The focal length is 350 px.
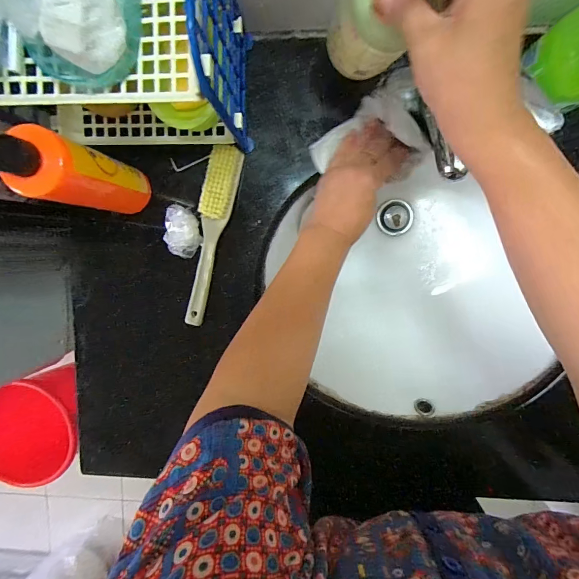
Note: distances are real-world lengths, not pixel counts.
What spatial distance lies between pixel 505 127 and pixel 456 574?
0.296 m

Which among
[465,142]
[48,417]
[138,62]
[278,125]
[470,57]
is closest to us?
[470,57]

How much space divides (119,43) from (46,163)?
0.366 ft

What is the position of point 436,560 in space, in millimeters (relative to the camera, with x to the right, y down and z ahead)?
(103, 190, 247)

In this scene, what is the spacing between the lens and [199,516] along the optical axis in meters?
0.205

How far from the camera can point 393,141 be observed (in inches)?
15.96

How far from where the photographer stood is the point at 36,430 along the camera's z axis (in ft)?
3.574

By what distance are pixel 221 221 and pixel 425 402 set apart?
39.1cm

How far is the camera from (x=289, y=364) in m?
0.341

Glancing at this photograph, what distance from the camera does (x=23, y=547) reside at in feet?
4.705

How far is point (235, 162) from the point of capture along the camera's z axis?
0.420 meters

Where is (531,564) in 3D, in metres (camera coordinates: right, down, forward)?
(0.170, 0.194, 0.247)

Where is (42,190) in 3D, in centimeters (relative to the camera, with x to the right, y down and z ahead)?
(-21.4, -8.5, 30.0)

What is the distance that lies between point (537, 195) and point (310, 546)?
28.6 centimetres

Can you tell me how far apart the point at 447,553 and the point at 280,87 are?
488 mm

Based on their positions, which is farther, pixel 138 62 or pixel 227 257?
pixel 227 257

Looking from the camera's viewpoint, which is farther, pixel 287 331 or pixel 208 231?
pixel 208 231

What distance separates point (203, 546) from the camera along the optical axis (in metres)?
0.185

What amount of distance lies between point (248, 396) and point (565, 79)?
44.1 centimetres

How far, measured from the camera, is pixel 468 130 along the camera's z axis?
0.231 metres

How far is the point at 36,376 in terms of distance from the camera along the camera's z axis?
101.6 cm

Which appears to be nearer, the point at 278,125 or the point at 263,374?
the point at 263,374

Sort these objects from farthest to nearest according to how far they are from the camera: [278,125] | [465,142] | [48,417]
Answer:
[48,417] → [278,125] → [465,142]
